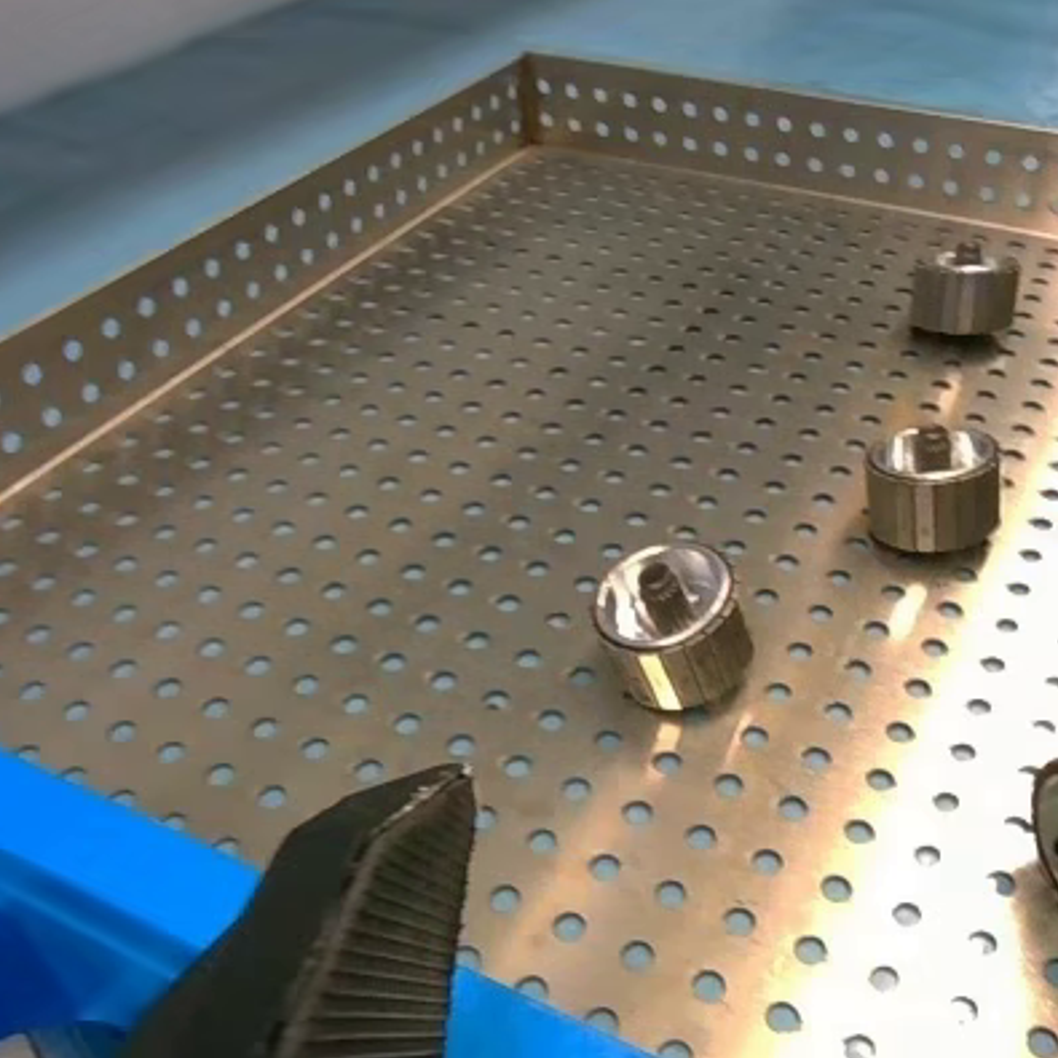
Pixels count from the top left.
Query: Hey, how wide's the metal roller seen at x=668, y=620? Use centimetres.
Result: The metal roller seen at x=668, y=620 has a width of 3.1 cm.
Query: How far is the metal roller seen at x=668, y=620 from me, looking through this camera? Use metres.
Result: The camera sees the metal roller seen at x=668, y=620 at a depth of 0.243 m.
